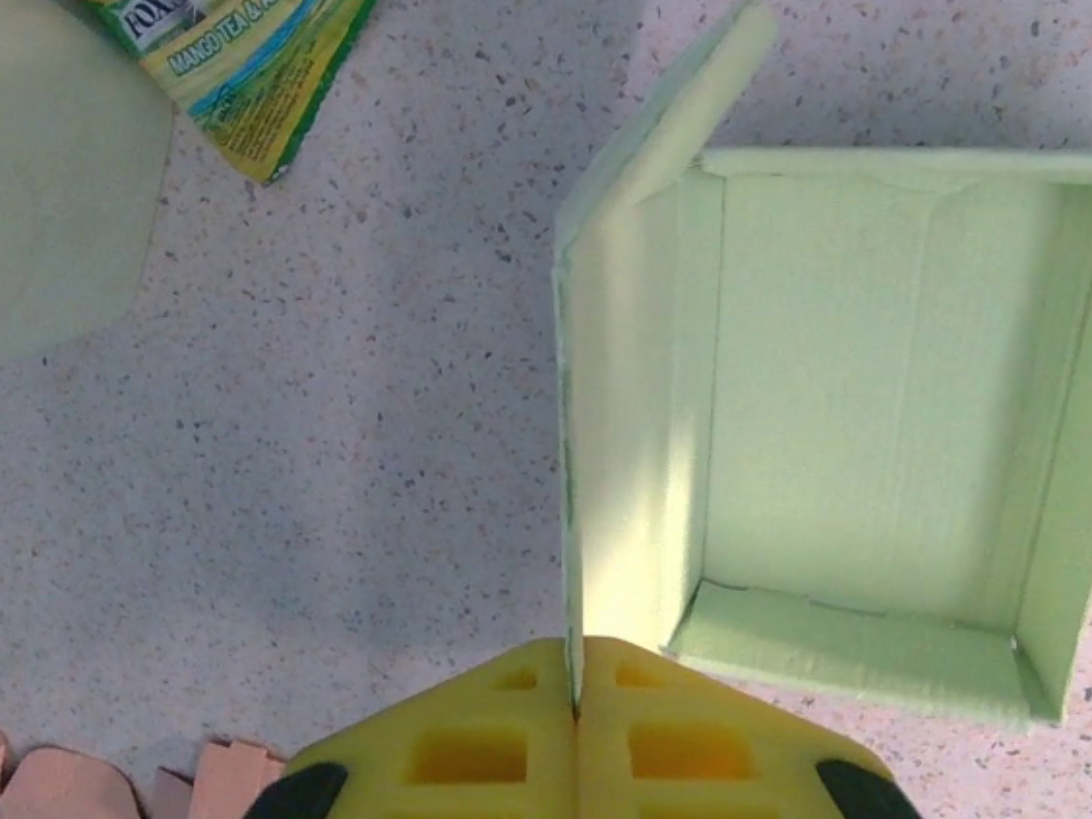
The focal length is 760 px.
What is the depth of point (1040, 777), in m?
0.262
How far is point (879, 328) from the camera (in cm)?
21.0
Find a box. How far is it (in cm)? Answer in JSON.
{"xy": [860, 372], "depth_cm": 21.5}
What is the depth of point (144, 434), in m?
0.323
